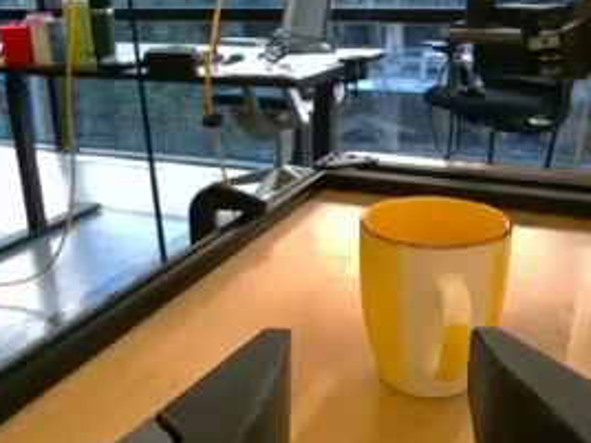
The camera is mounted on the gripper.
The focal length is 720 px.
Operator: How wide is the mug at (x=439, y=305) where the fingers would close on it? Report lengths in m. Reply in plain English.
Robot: It measures about 0.08 meters.
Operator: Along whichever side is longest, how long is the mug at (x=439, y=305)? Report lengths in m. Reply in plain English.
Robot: It measures roughly 0.12 meters.
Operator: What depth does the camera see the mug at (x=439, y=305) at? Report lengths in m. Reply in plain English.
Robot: Its depth is about 0.38 meters.
